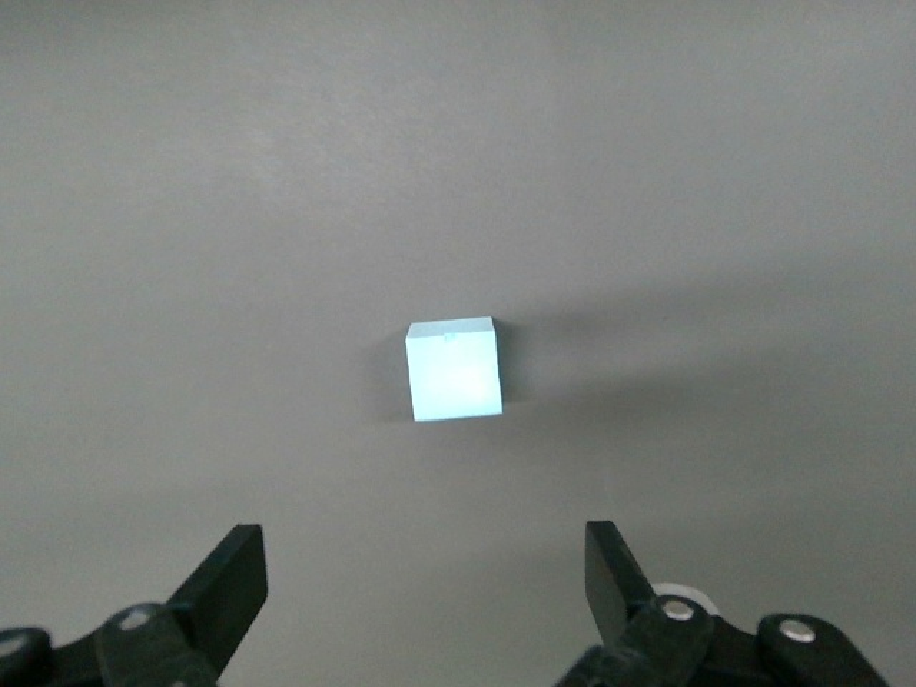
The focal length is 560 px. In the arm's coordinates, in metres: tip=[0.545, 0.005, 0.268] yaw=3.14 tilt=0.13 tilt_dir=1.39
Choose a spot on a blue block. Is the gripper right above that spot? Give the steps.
Blue block: pixel (452, 364)
Where the gripper would land: (453, 375)
Offset right in the picture ≈ 0.000 m
Offset up in the picture ≈ 0.008 m
Picture right, in the arm's axes = (cos(yaw), sin(yaw)) = (cos(3.14), sin(3.14)) = (-1.000, 0.002)
Picture up, in the arm's axes = (-sin(yaw), cos(yaw)) = (-0.002, -1.000)
Move = offset right * picture right + offset up * picture up = 0.000 * (-1.000, 0.002) + 0.008 * (-0.002, -1.000) = (0.000, -0.008) m
New position = tip + move = (0.545, 0.005) + (0.000, -0.008) = (0.545, -0.003) m
Length of the move = sqrt(0.000^2 + (-0.008)^2) = 0.008 m
Lined up (within 0.02 m)? 0.008 < 0.02, so yes
